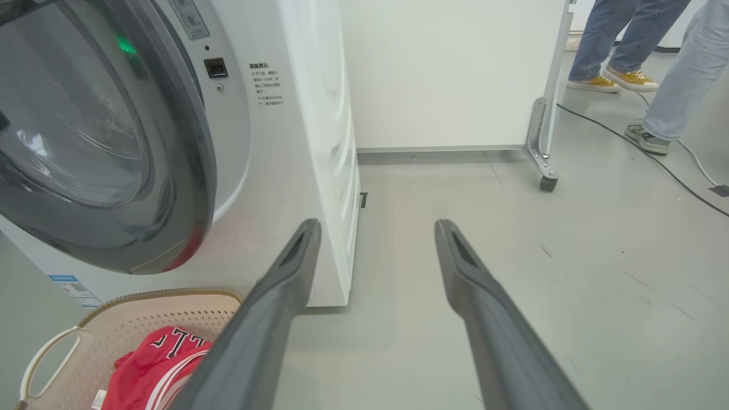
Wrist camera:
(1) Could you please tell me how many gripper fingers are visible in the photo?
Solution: Two
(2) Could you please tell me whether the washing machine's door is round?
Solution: Yes, it is.
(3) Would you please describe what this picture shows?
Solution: A gripper points toward a pale grey floor beside a white front-loading washing machine and a laundry basket with red clothing, with a white wheeled panel and people's legs in the background.
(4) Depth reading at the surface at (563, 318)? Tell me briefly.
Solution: The distance between the lens and the surface at (563, 318) is 21.1 inches.
